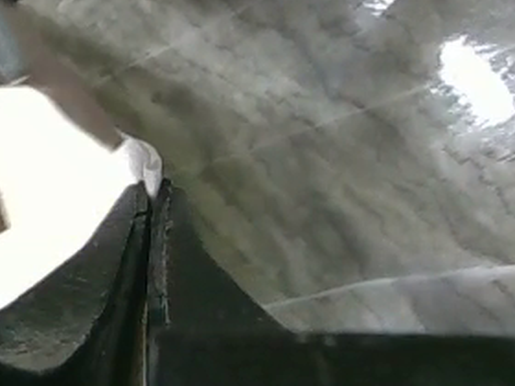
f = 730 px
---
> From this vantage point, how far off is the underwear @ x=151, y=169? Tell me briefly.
About 14.8cm.
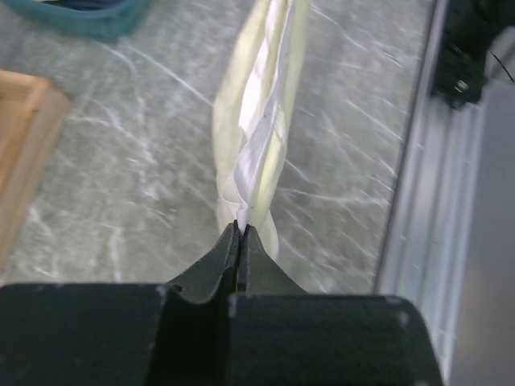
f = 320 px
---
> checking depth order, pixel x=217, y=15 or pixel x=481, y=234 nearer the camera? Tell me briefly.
The nearer one is pixel x=481, y=234.
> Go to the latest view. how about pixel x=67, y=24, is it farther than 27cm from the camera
yes
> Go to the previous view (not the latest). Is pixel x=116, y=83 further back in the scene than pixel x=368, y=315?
yes
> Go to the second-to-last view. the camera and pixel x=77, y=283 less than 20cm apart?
yes
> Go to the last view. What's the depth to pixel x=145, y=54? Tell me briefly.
45.7cm or so.
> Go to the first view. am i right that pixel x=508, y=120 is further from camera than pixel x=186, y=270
yes
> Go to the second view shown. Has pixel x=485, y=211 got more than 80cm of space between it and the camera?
no
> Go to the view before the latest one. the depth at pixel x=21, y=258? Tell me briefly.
It's 25.8cm away.
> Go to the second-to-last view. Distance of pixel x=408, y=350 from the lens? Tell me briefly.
Maybe 3.5cm.
